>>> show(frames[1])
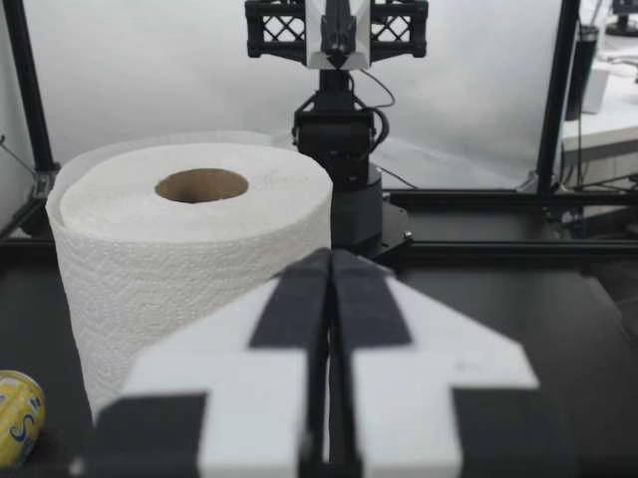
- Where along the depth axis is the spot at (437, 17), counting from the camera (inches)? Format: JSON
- {"value_in": 32.9}
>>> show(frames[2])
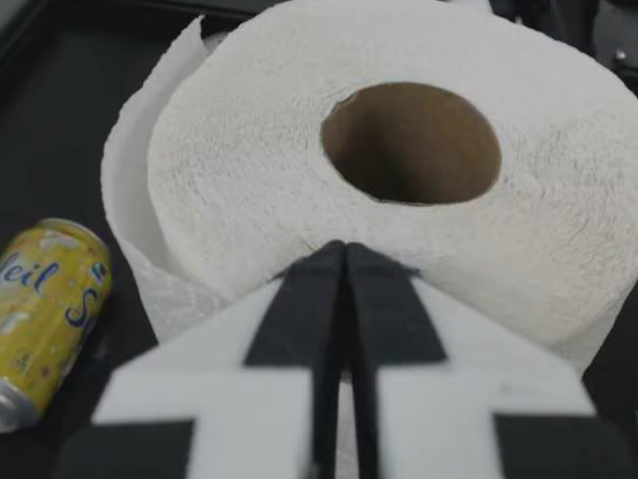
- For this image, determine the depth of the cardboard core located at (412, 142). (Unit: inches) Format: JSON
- {"value_in": 6.1}
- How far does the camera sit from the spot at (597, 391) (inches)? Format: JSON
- {"value_in": 14.0}
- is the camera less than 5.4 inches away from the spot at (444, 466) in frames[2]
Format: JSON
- {"value": true}
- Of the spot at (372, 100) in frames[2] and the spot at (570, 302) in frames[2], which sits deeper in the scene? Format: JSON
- {"value": "spot at (372, 100) in frames[2]"}
